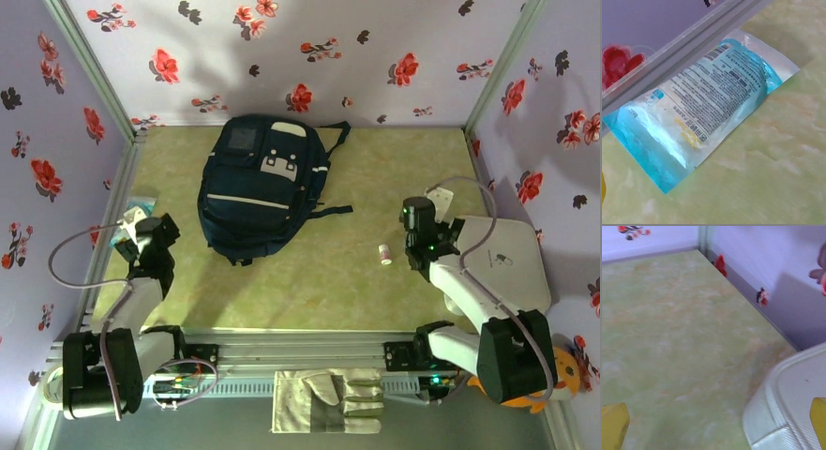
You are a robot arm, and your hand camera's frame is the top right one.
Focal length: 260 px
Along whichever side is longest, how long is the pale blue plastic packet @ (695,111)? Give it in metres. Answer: 0.149
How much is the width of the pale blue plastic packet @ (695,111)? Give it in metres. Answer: 0.077
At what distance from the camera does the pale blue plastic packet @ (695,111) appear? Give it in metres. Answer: 0.226
